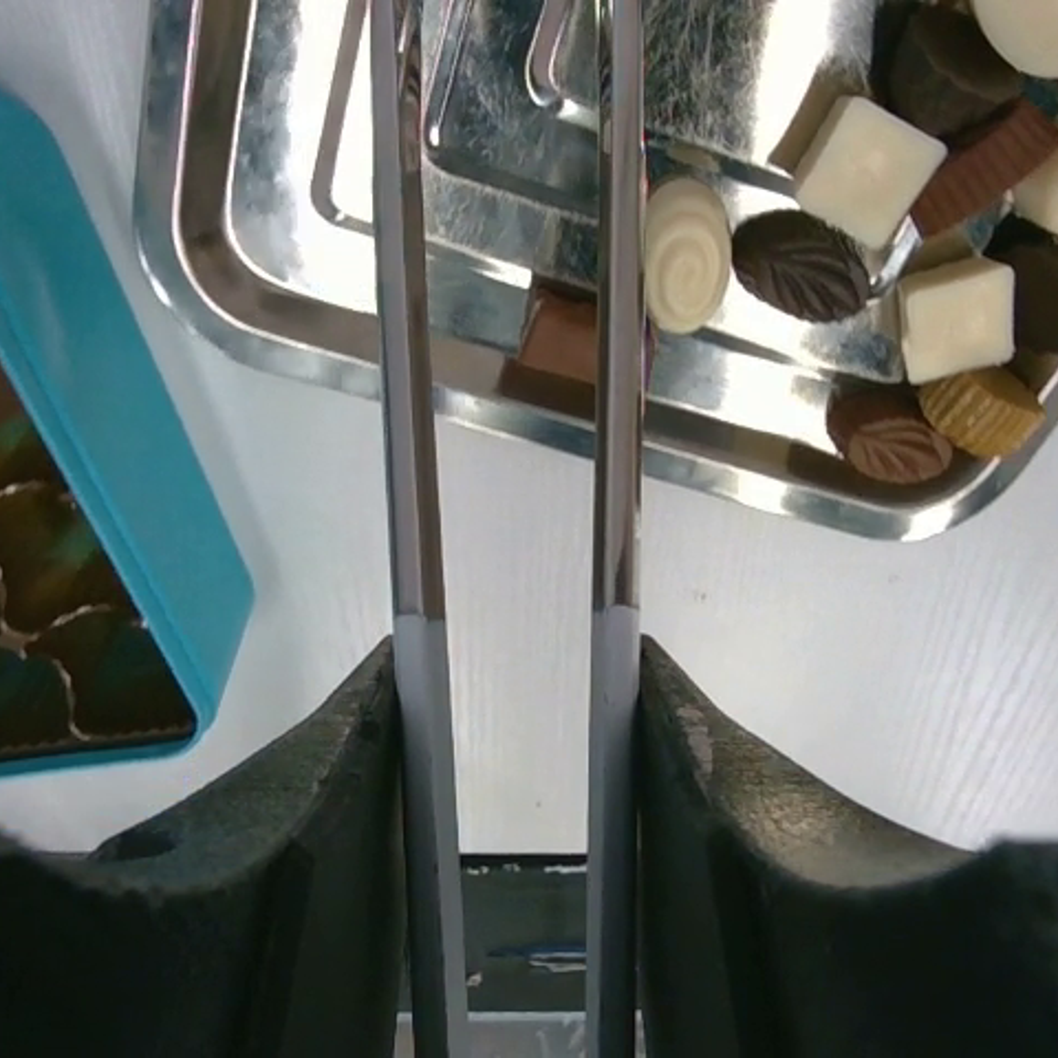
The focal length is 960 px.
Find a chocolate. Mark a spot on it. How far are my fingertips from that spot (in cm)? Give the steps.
Where the fingertips would meet: pixel (520, 651), depth: about 14.9 cm
Chocolate: pixel (801, 265), depth: about 24.1 cm
Ahead = object depth - fingertip depth = 24.1 - 14.9 = 9.2 cm
Right of the fingertips: about 7.0 cm
Down from the fingertips: about -8.6 cm
Distance = sqrt(ahead^2 + right^2 + down^2) = sqrt(9.2^2 + 7.0^2 + (-8.6)^2) = 14.4 cm
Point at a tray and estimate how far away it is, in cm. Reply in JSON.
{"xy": [254, 122], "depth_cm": 23.5}
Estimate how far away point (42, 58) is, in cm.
22.7
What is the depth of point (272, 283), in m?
0.259
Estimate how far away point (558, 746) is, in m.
0.368
